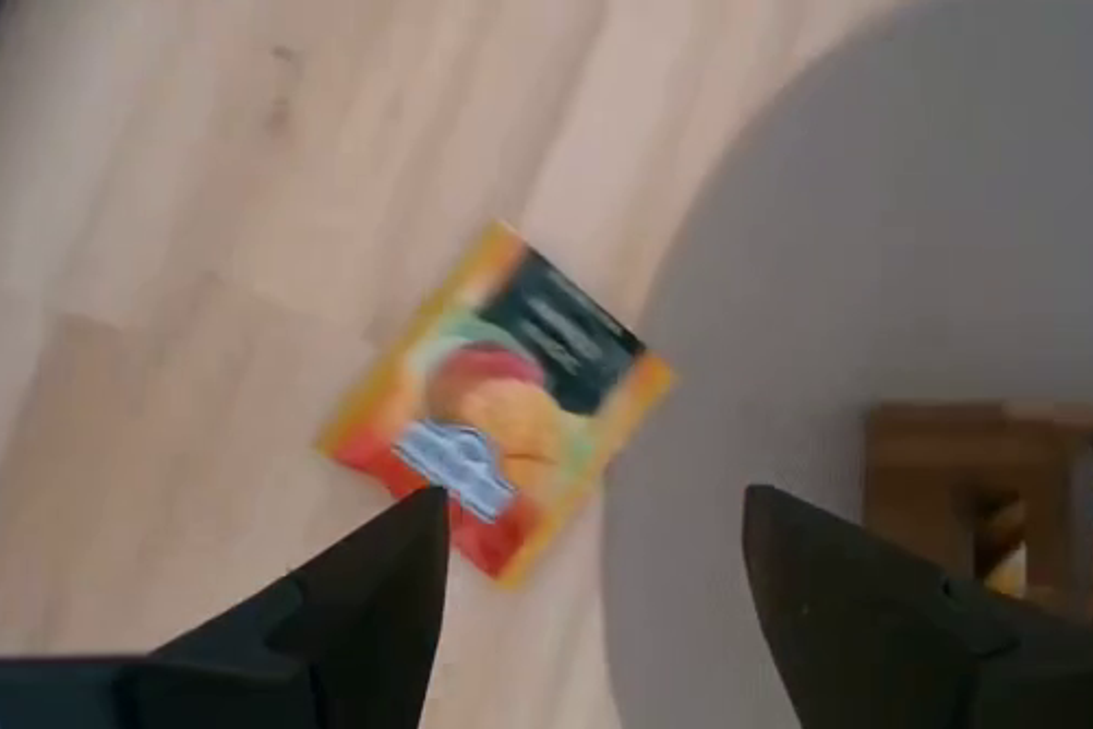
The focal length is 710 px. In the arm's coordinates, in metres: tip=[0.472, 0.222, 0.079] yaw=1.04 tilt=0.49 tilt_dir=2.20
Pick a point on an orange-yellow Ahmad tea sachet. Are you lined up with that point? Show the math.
Orange-yellow Ahmad tea sachet: pixel (494, 411)
Where the gripper would land: (514, 499)
Gap right in the image ~ -0.006 m
Gap up in the image ~ 0.022 m
Image right, in the arm's axes = (cos(yaw), sin(yaw)) = (cos(1.04), sin(1.04)) = (0.506, 0.862)
Image up, in the arm's axes = (-sin(yaw), cos(yaw)) = (-0.862, 0.506)
Move = gap right * image right + gap up * image up = -0.006 * (0.506, 0.862) + 0.022 * (-0.862, 0.506) = (-0.022, 0.006) m
New position = tip + move = (0.472, 0.222) + (-0.022, 0.006) = (0.450, 0.228) m
Length of the move = sqrt((-0.022)**2 + 0.006**2) = 0.023 m
Lined up (within 0.02 m)? 0.023 >= 0.02, so no
